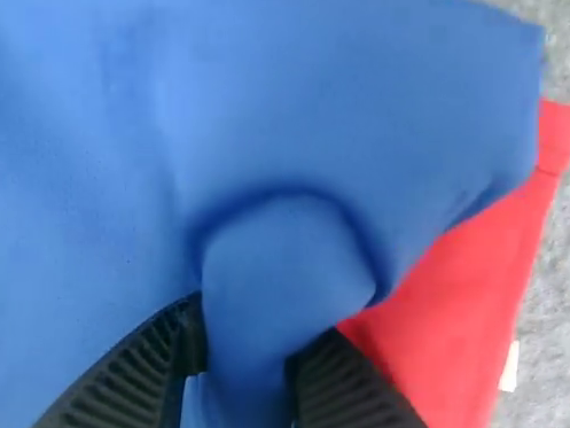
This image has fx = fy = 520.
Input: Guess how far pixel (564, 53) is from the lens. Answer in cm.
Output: 17.7
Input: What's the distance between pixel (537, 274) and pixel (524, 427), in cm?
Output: 5.9
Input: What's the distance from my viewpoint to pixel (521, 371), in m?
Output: 0.191
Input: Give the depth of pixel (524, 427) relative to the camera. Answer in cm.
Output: 19.4
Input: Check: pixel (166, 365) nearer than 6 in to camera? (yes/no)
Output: Yes
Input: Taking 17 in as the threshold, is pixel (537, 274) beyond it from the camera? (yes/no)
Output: No
